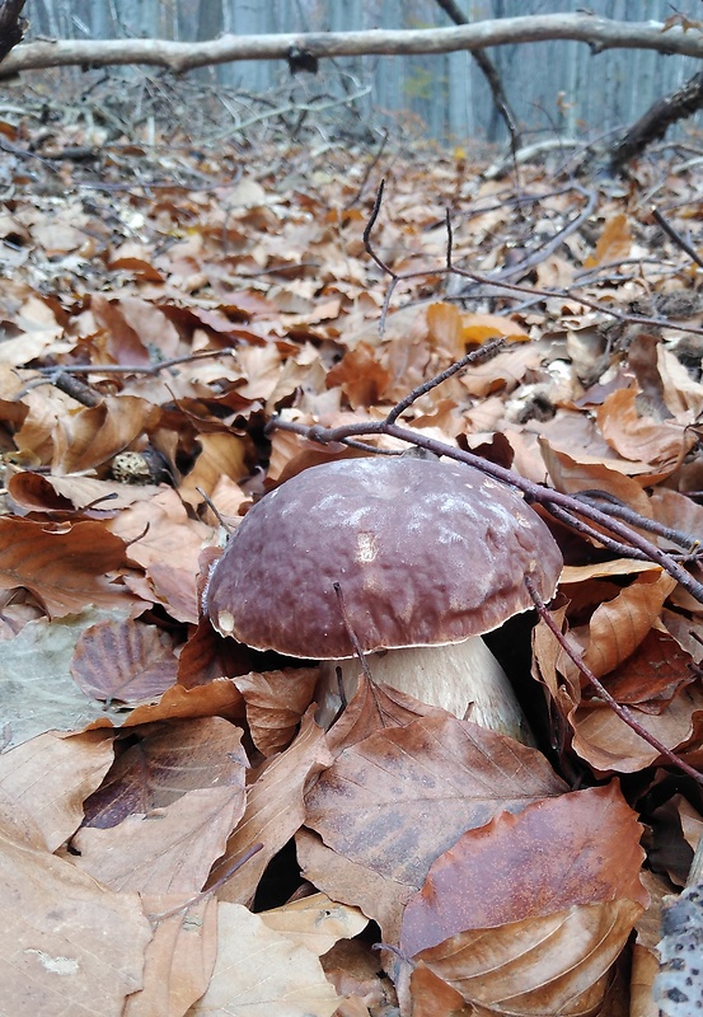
- What would a ruler say the brown mushroom cap at 379,558 is, lengthwise?
[A] 39 mm [B] 94 mm [C] 60 mm
- [B] 94 mm
- How far away does the small stick at 134,366 sit from the point where this was shot?
[A] 483 mm [B] 910 mm
- [A] 483 mm
- Along the viewing direction, how far away is the dry brown leaf at 417,801?
[A] 239 mm [B] 119 mm
- [A] 239 mm
- The dry brown leaf at 417,801 is how far from the white mushroom stem at 435,684?
[A] 189 mm [B] 96 mm [C] 49 mm [D] 25 mm
- [C] 49 mm
